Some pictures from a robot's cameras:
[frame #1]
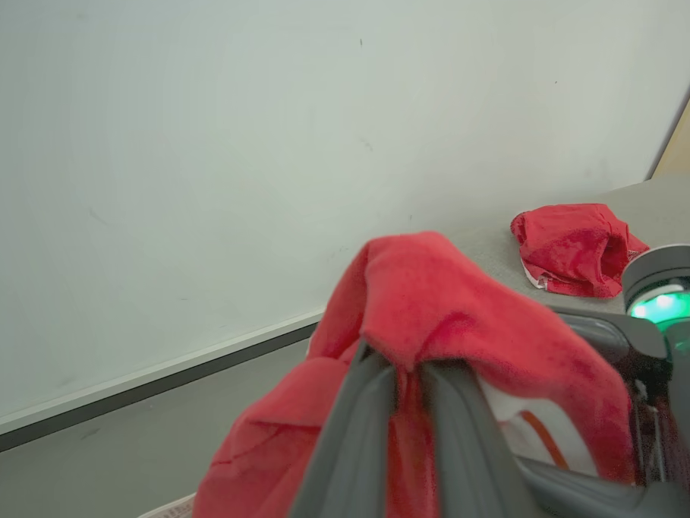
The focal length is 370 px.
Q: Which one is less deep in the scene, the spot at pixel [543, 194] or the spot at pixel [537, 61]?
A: the spot at pixel [537, 61]
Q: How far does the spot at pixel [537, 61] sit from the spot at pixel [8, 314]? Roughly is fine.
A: 107 centimeters
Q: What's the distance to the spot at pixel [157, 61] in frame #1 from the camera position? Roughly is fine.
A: 51 centimeters
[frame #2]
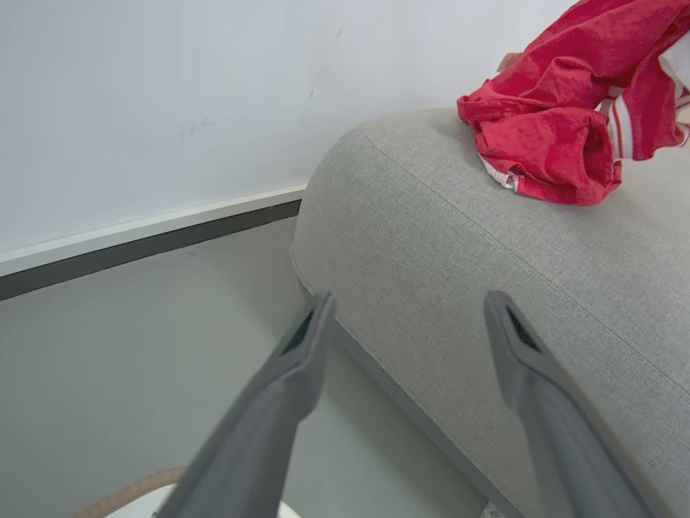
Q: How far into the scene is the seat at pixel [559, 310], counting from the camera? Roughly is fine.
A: 30 centimeters
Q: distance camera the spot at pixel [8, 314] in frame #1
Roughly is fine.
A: 56 centimeters
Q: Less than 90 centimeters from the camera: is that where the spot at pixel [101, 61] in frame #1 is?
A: yes
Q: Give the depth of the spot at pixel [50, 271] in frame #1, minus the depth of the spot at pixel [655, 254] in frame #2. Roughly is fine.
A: 24 centimeters
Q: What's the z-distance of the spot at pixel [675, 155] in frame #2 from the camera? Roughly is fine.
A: 59 centimeters
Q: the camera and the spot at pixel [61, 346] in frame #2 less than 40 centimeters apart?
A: no
